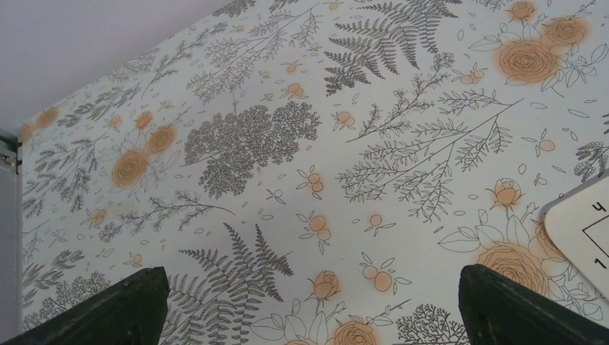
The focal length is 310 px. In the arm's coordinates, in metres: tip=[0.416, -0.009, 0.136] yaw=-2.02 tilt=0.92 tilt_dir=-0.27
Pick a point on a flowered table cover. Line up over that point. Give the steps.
Flowered table cover: pixel (326, 152)
Going straight down, the gripper lands at: (355, 306)
Offset right in the image ≈ -0.015 m
Offset up in the image ≈ 0.117 m
Image right, in the arm's axes = (cos(yaw), sin(yaw)) = (cos(-2.02), sin(-2.02)) = (-0.434, -0.901)
Image up, in the arm's axes = (-sin(yaw), cos(yaw)) = (0.901, -0.434)
Move = offset right × image right + offset up × image up = -0.015 × (-0.434, -0.901) + 0.117 × (0.901, -0.434) = (0.112, -0.037) m
Goal = tip + move = (0.416, -0.009) + (0.112, -0.037) = (0.528, -0.046) m
Distance to move = √(0.112² + (-0.037)²) = 0.118 m
Lined up already (within 0.02 m)? 0.118 ≥ 0.02, so no
